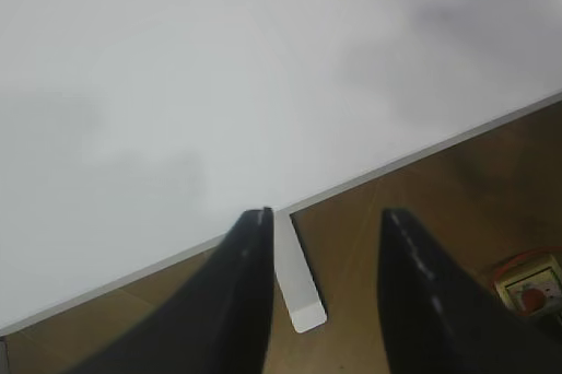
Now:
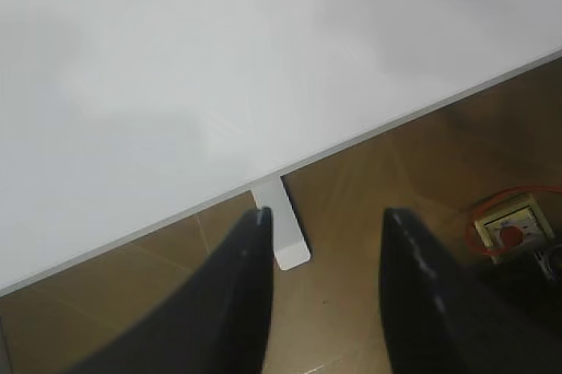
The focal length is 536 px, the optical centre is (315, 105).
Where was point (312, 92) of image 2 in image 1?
[326, 131]
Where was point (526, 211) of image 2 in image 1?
[548, 273]
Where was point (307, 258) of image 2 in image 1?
[324, 320]
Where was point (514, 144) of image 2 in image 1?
[532, 204]
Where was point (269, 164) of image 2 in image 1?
[285, 199]
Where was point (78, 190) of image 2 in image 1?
[102, 225]
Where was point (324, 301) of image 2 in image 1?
[340, 367]
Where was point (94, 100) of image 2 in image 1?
[122, 139]
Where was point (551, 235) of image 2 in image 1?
out of view
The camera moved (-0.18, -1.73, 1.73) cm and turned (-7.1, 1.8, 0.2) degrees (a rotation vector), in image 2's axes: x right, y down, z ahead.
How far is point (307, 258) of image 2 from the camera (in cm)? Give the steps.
Same point in image 1: (324, 320)
Lens distortion: small
With the camera's turn undone = (324, 320) rotated by (7.1, -1.8, -0.2) degrees = (308, 246)
Shift in y = 246 - 258 = -12 px
Pixels from centre = 246 - 105 = 141 px
Depth = (focal length * move down - pixels from centre * move ahead) / shift = (536 * (-1.73) - 141 * 1.73) / (-12) = (-927.28 - 243.93) / (-12) = -1171.21 / (-12) = 97.6 cm
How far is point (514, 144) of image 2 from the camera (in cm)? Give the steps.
Same point in image 1: (532, 204)
Lens distortion: small
With the camera's turn undone = (532, 204) rotated by (7.1, -1.8, -0.2) degrees = (510, 135)
Shift in y = 135 - 144 = -9 px, too small to triangulate
Depth ≈ 99.7 cm
